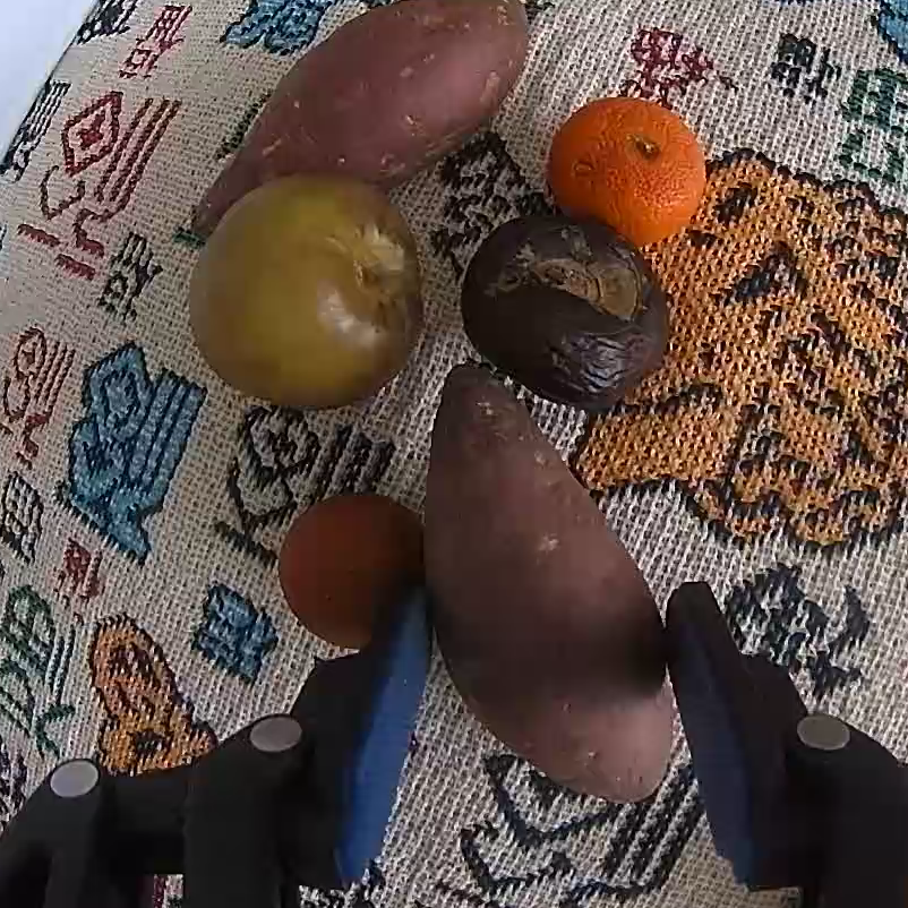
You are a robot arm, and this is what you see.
<question>Is less or more of the small orange at (625,163) found on the photo's left half than on its right half?</question>
<answer>less</answer>
<question>Scanning the image right to left, which of the small orange at (625,163) or the green fruit at (305,291) would the arm reach last?</question>
<answer>the green fruit</answer>
<question>Suppose someone pokes the green fruit at (305,291) so it slides left in the picture; does it go toward the centre or away from the centre of the frame?</question>
<answer>away from the centre</answer>
